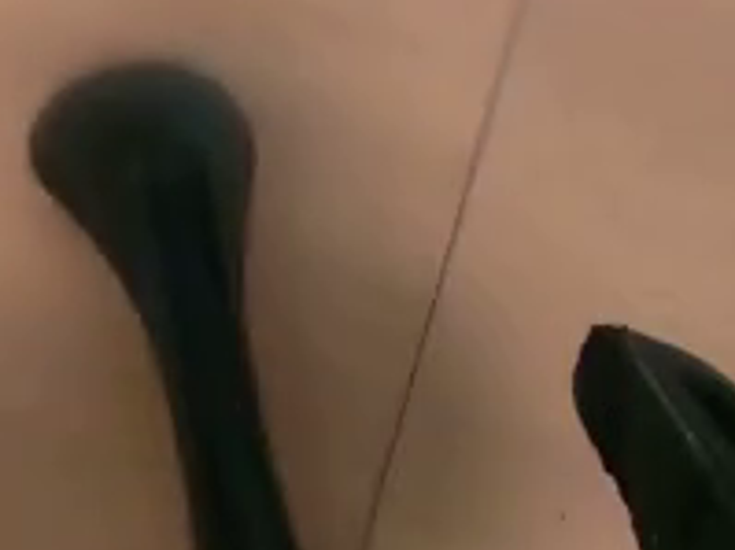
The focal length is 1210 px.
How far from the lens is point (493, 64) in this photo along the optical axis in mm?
335

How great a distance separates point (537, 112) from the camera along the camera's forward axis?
335 mm

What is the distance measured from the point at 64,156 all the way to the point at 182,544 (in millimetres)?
87

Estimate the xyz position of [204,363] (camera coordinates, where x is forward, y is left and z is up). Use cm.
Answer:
(24.0, 3.2, -1.7)

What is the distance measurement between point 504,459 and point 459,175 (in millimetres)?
77

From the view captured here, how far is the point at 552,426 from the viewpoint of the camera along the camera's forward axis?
0.280 m

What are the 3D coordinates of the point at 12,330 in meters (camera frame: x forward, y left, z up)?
(0.257, 0.077, -0.011)

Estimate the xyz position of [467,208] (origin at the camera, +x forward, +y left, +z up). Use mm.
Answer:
(310, -22, 16)

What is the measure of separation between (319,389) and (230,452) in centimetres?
4.1

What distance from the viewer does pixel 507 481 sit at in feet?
0.883

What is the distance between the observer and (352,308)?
0.935ft

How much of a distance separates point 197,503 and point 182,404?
2.0cm

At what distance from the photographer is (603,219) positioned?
31.8 centimetres

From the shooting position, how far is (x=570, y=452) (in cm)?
27.7

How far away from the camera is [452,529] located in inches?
10.23

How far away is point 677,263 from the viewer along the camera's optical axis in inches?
12.38
